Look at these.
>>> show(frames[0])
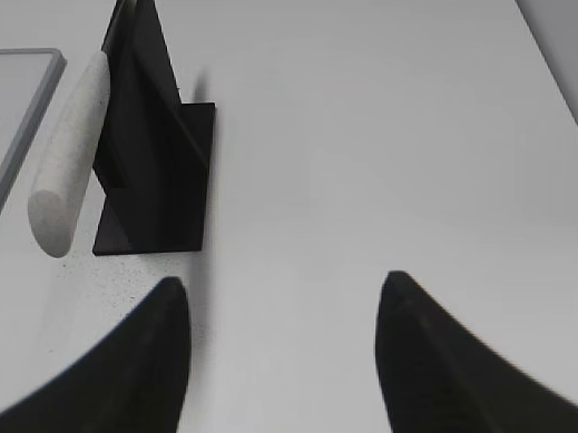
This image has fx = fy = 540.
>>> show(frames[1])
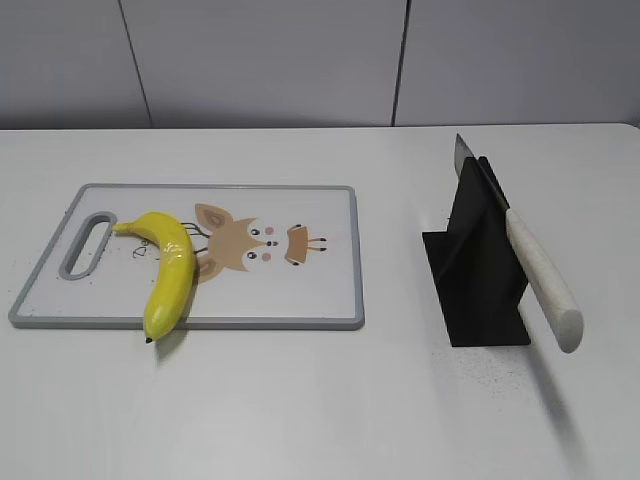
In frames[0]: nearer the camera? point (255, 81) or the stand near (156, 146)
The stand near (156, 146), by the look of it.
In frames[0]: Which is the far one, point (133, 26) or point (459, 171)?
I'd go with point (459, 171).
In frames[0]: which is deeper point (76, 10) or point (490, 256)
Looks like point (76, 10).
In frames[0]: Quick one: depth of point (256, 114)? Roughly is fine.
I'd estimate 48 cm.
